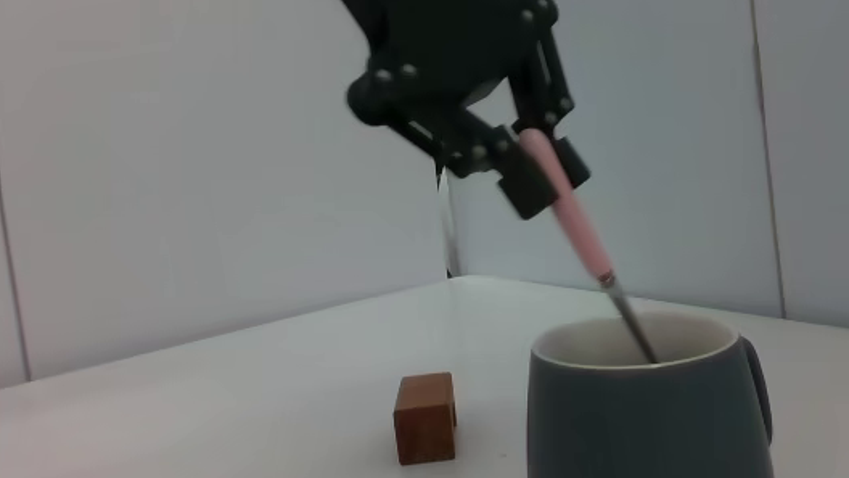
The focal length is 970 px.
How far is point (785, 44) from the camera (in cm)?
67.1
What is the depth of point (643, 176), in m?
0.797
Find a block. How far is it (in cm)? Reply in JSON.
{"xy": [423, 414], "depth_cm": 49.7}
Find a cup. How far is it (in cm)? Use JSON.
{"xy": [648, 454], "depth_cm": 31.5}
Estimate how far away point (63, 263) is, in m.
0.809
